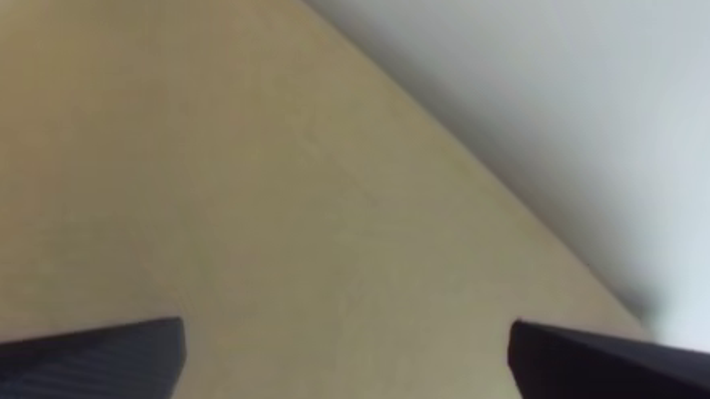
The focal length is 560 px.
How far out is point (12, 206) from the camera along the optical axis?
0.28m

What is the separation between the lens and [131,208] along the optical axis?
329 mm

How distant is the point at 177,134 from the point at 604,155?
1.855 ft

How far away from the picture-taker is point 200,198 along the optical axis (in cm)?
36.4

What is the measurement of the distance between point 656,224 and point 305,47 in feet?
1.96

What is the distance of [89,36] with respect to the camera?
1.151 ft

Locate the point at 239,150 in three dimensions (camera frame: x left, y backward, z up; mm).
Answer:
(85, -402, 36)

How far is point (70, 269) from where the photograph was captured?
28.8 centimetres

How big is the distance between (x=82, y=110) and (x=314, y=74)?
0.22m

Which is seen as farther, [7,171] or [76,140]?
[76,140]

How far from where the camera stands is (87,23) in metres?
0.35

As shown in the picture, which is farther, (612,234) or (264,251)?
(612,234)

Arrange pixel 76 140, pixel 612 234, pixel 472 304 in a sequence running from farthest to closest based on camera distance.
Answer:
pixel 612 234, pixel 472 304, pixel 76 140

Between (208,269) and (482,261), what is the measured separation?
0.29 metres

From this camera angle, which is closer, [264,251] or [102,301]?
[102,301]

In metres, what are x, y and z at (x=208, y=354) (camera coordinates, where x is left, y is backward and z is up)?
(0.090, -0.325, -0.096)

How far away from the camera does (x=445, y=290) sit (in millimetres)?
490

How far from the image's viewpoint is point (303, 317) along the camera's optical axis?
0.38m

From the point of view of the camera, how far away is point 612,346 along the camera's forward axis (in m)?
0.08

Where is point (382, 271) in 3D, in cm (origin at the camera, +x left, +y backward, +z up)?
(-2.2, -45.0, -5.8)

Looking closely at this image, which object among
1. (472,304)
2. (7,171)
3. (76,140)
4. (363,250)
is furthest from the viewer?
(472,304)

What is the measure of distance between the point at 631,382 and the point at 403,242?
411 mm

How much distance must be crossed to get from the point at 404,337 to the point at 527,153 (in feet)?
1.31
